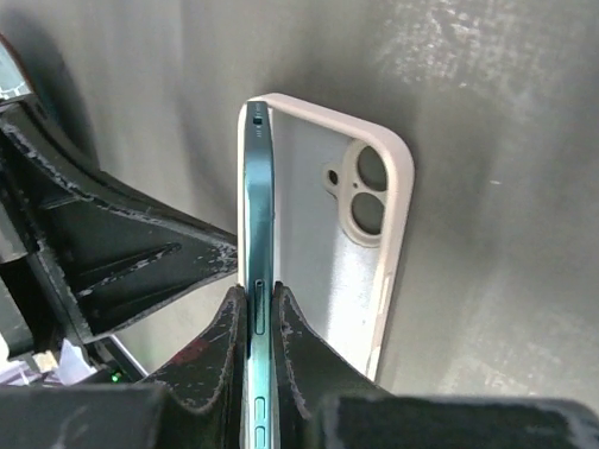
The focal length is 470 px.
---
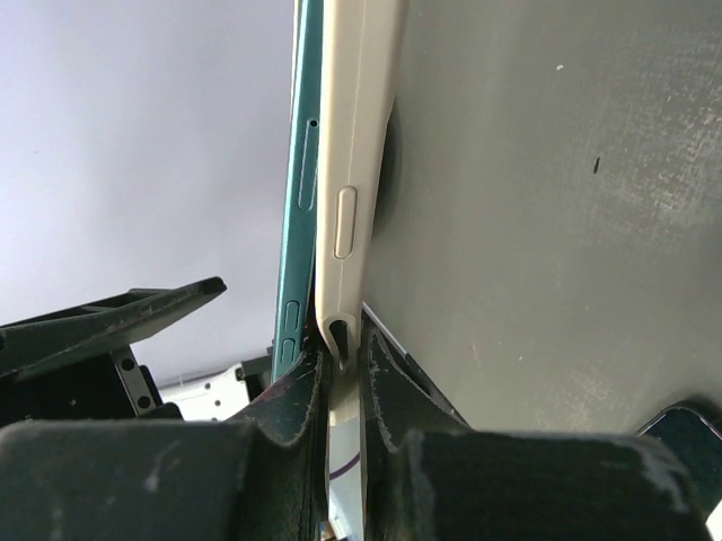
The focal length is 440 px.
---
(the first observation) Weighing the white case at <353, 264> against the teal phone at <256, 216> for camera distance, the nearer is the teal phone.
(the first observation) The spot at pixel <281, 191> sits 200 mm from the camera.
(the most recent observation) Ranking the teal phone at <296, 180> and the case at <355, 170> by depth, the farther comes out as the teal phone.
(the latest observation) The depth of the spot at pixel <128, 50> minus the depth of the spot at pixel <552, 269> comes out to 255 mm.
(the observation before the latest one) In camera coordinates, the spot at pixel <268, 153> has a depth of 122 mm.
